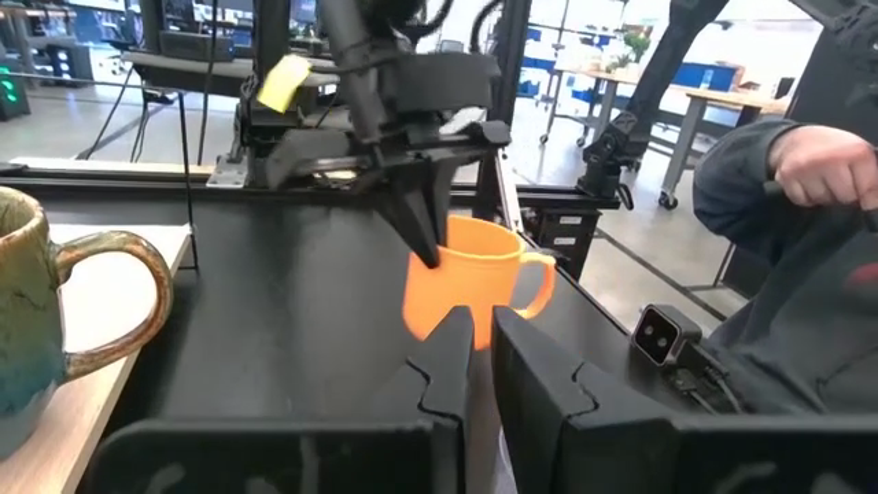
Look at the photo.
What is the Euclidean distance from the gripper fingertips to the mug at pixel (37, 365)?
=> Around 20.6 centimetres.
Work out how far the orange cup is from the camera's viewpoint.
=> Around 31.4 centimetres.
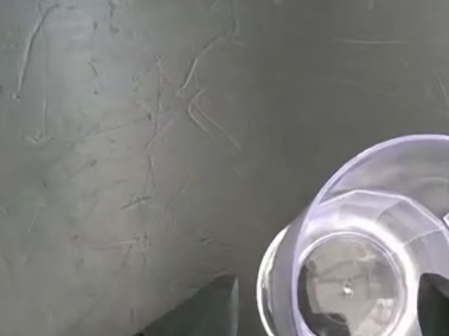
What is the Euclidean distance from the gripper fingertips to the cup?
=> Around 6.7 centimetres.
